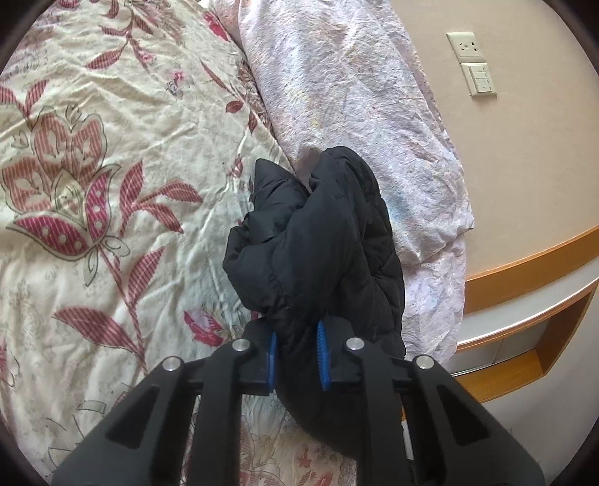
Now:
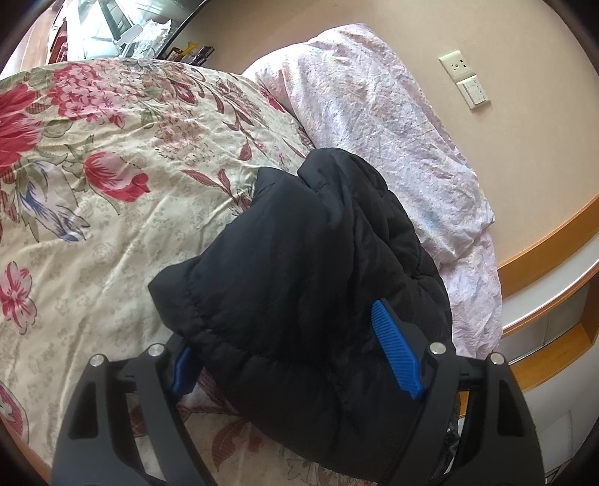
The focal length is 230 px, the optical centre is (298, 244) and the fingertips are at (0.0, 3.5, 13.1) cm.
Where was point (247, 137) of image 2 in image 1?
[128, 44]
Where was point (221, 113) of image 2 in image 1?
[107, 18]
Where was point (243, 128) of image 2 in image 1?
[132, 35]
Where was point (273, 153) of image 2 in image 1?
[164, 68]
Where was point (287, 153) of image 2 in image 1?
[195, 75]
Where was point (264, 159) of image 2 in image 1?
[140, 72]
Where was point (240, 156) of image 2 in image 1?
[89, 63]
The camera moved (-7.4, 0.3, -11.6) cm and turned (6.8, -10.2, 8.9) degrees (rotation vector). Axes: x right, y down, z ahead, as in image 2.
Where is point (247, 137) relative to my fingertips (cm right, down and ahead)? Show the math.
Match in image 1: (128, 44)
Lens distortion: too large to triangulate
Estimated depth ≈ 23.7 cm
Right of the camera ≈ -5.8 cm
Down from the camera ≈ -12.2 cm
Offset = (right, down, depth) - fingertips = (-5.8, -12.2, 23.7) - (0.0, 3.5, 13.1) = (-5.8, -15.7, 10.6) cm
If I closed now, would that point be between the fingertips? no
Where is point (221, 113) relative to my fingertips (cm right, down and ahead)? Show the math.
Match in image 1: (107, 18)
Lens distortion: too large to triangulate
Estimated depth ≈ 21.5 cm
Right of the camera ≈ -8.5 cm
Down from the camera ≈ -14.5 cm
Offset = (right, down, depth) - fingertips = (-8.5, -14.5, 21.5) - (0.0, 3.5, 13.1) = (-8.5, -18.0, 8.4) cm
If I closed now, would that point be between the fingertips? no
